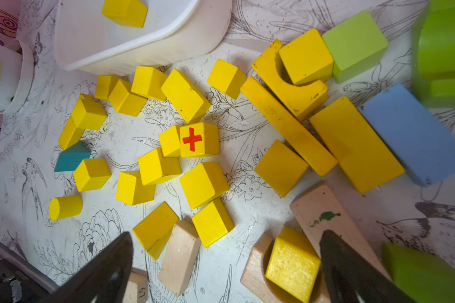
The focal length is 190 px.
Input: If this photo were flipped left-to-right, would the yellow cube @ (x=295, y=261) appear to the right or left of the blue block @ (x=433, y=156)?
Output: right
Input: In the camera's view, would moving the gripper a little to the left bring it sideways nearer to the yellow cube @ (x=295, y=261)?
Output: no
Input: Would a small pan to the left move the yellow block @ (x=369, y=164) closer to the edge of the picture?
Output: yes
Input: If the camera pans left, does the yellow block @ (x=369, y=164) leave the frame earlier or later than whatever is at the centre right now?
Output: earlier
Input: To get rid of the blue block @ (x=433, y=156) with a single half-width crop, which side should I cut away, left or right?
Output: right
